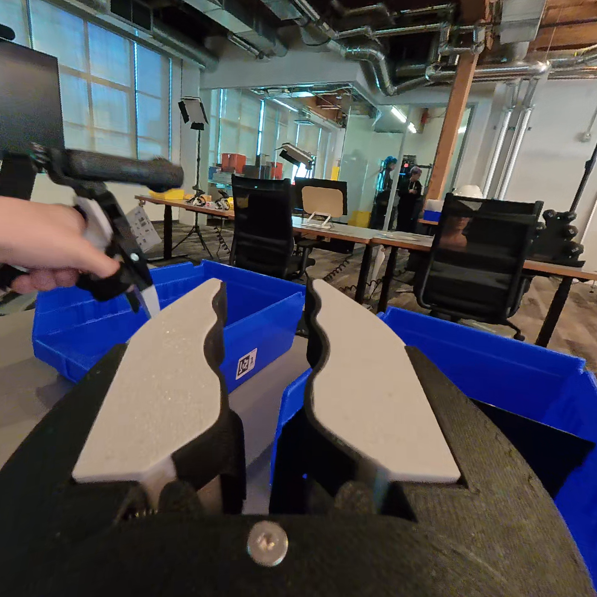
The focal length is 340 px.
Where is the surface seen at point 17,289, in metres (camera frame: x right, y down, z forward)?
(-0.251, -0.007, 0.284)

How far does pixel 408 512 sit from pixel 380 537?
11 mm

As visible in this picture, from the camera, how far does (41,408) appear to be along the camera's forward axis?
33.0 cm

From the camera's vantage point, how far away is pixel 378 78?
5.184 m

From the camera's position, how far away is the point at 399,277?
422.7cm

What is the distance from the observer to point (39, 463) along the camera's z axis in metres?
0.059

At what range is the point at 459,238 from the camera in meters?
2.041

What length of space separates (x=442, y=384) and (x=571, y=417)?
1.187ft

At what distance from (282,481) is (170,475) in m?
0.229

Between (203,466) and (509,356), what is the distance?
45.0 cm

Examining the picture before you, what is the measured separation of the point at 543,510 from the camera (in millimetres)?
61

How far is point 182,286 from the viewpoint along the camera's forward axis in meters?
0.561

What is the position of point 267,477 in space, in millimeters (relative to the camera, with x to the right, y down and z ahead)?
(-29, 159, 299)

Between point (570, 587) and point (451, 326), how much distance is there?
43.1 centimetres

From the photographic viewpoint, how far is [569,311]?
13.167 ft

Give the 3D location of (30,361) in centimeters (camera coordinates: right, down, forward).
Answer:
(-34.0, 8.1, 40.2)

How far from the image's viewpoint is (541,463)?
308mm
